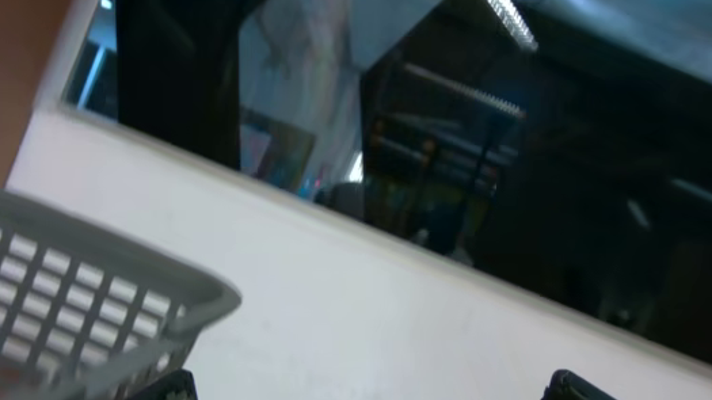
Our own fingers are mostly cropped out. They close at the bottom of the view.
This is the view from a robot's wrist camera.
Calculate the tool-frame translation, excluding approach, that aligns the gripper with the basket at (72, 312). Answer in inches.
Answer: 11.4 left, 7.1 down
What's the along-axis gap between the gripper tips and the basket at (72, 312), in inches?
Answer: 10.9
